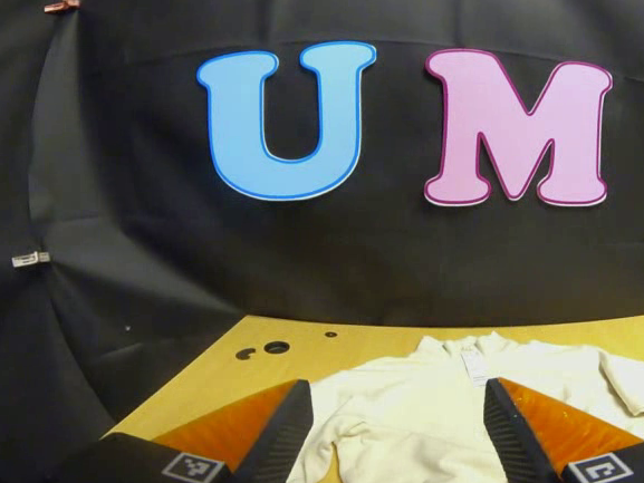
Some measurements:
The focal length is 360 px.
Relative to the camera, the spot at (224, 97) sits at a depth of 600 mm.
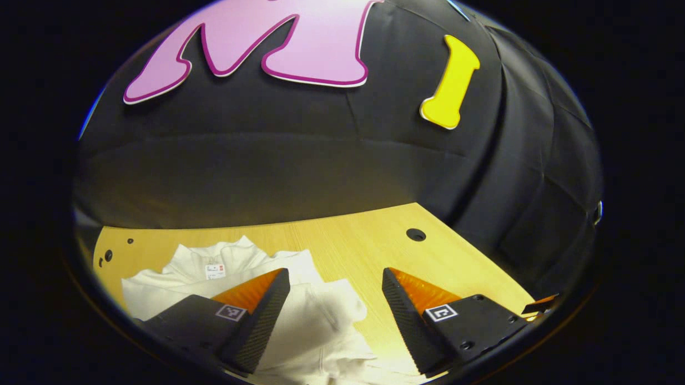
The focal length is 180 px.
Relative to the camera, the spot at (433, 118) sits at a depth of 292 mm.
